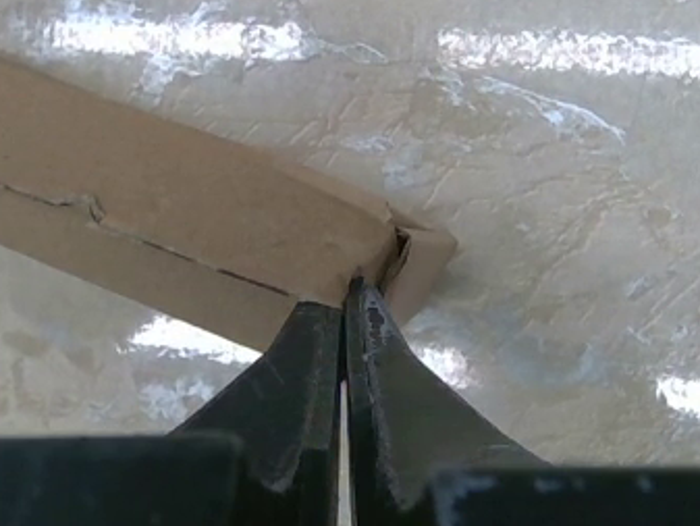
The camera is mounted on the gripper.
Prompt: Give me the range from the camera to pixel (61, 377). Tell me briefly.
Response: Depth: 314 mm.

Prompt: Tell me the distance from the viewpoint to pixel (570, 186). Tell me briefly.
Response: The depth is 268 mm.

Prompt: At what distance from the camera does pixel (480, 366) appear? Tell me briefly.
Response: 280 mm.

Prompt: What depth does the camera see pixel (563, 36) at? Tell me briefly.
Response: Pixel (563, 36) sits about 263 mm away.

